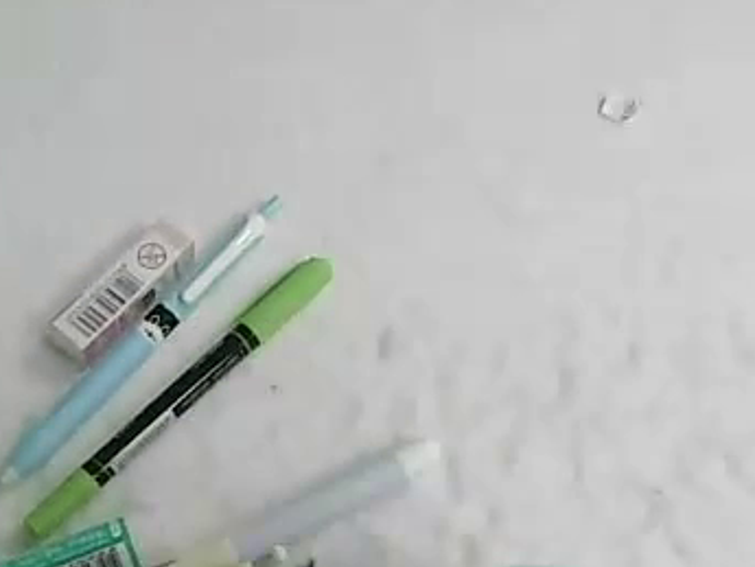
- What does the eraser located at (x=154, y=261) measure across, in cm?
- around 2 centimeters
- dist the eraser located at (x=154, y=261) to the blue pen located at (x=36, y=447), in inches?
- around 3 inches
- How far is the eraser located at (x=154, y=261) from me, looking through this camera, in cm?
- around 36 centimeters
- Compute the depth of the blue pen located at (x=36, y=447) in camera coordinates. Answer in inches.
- around 13 inches
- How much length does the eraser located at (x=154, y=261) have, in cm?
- around 6 centimeters
